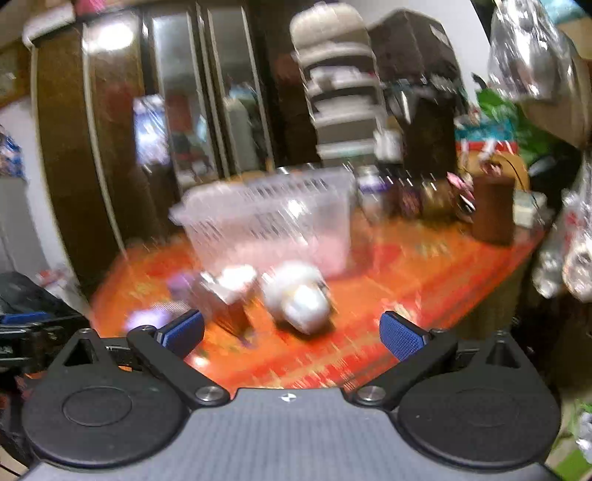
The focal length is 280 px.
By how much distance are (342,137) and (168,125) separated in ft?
3.02

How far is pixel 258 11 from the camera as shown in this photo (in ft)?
3.82

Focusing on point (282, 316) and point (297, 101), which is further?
point (297, 101)

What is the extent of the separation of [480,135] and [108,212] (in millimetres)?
1697

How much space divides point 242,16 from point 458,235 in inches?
63.15

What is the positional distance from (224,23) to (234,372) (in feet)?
5.47

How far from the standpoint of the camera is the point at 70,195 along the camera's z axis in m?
1.01

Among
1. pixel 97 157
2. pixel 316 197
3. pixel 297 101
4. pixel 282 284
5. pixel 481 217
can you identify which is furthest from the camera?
pixel 297 101

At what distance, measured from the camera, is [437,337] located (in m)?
0.08

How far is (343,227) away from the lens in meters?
0.39

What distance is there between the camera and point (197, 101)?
4.006 feet

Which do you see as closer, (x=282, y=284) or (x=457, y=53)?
(x=282, y=284)

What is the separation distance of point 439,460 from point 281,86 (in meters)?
1.65

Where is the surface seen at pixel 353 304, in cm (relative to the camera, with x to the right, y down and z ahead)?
(7.4, 7.0, 32.5)

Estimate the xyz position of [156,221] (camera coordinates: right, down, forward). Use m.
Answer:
(-0.440, -0.084, 0.808)

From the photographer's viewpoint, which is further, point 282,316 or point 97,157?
point 97,157

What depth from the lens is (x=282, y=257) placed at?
40.1 centimetres

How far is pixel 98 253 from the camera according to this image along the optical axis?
1.15 meters

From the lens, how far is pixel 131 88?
1030 millimetres

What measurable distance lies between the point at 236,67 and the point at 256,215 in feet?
4.29

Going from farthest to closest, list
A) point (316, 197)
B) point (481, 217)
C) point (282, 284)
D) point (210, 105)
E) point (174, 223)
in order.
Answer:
point (210, 105) → point (174, 223) → point (481, 217) → point (316, 197) → point (282, 284)

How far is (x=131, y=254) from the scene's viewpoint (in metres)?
0.74

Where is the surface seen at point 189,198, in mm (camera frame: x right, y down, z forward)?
(-279, -131, 699)
